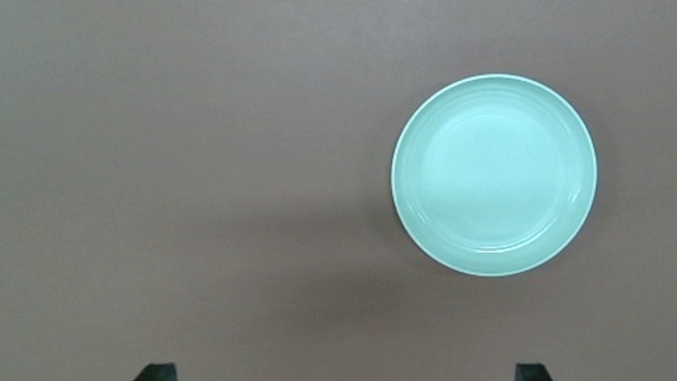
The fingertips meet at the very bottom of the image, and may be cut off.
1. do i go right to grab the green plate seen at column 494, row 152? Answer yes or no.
yes
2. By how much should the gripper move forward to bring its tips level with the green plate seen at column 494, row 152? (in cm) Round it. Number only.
41
